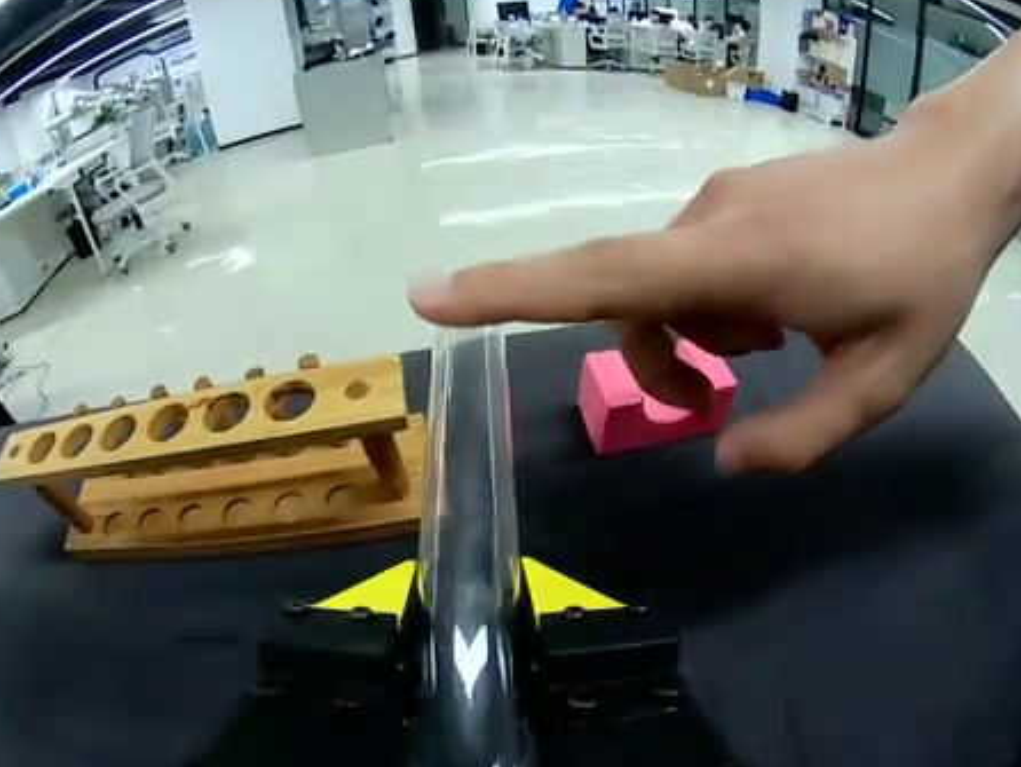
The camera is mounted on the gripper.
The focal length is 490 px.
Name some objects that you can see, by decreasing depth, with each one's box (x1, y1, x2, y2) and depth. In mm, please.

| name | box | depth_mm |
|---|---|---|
| office chair | [467, 27, 501, 64] | 4912 |
| office chair | [588, 25, 627, 71] | 4880 |
| office chair | [627, 25, 659, 71] | 4837 |
| office chair | [499, 23, 545, 69] | 4823 |
| white desk | [540, 23, 588, 69] | 4781 |
| office chair | [652, 25, 682, 71] | 4653 |
| office chair | [691, 30, 723, 64] | 4515 |
| cardboard box | [664, 62, 726, 98] | 4295 |
| office chair | [149, 76, 192, 167] | 3750 |
| office chair | [92, 105, 190, 275] | 2246 |
| pink block | [577, 341, 737, 456] | 235 |

